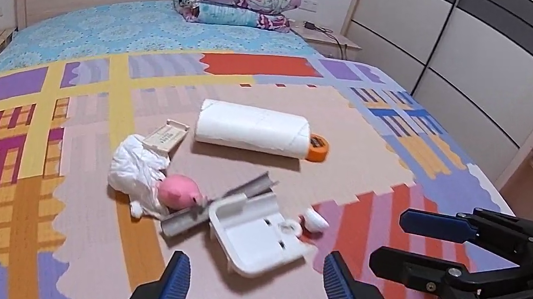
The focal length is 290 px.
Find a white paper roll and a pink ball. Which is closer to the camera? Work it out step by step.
White paper roll: at (252, 129), depth ≈ 24.8 cm
Pink ball: at (178, 192), depth ≈ 18.9 cm
Compare the depths: 18.9 < 24.8
Closer: pink ball
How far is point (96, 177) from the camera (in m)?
0.208
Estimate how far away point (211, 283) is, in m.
0.178
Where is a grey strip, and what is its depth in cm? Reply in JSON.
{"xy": [186, 220], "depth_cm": 19.5}
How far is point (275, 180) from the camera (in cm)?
25.3
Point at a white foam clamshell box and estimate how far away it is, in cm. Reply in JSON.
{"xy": [261, 241], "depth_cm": 20.4}
